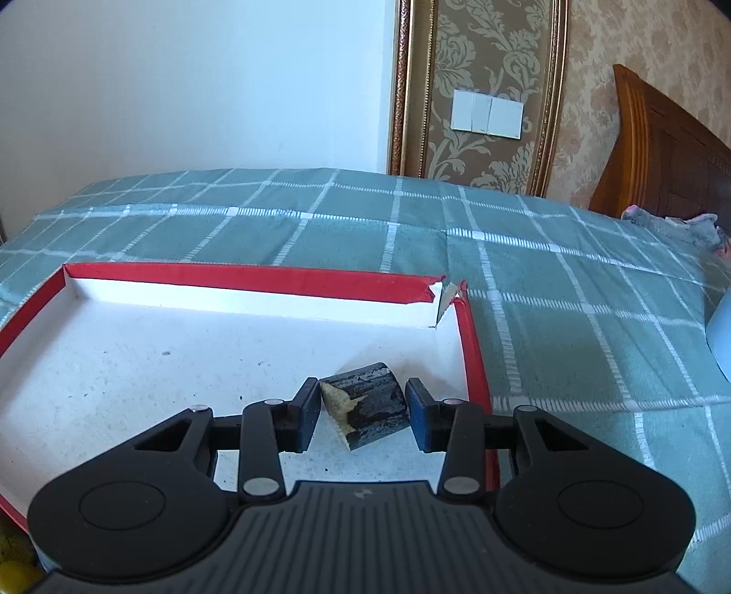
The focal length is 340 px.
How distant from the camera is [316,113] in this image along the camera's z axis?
2.176 feet

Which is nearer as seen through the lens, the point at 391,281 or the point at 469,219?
the point at 391,281

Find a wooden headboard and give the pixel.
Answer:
[662,151]

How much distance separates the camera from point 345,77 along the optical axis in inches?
24.47

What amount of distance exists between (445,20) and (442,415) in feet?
2.398

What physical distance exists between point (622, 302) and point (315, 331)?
28.4cm

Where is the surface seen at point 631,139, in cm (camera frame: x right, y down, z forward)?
(70.3, -43.2, 60.5)

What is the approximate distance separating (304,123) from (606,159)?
0.855 m

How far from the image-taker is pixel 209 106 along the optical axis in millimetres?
613

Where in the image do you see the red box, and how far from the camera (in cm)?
(246,278), 21.2 cm

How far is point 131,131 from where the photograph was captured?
1.981ft

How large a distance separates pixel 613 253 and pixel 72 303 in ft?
1.924

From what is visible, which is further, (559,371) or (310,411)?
(559,371)

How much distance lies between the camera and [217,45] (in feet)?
1.735

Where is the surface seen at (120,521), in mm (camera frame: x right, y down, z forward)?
(-41, 37, 38)

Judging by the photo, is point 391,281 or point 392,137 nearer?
point 391,281

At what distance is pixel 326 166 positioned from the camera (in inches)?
29.17

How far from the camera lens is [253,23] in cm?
51.2

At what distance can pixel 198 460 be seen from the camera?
0.213ft
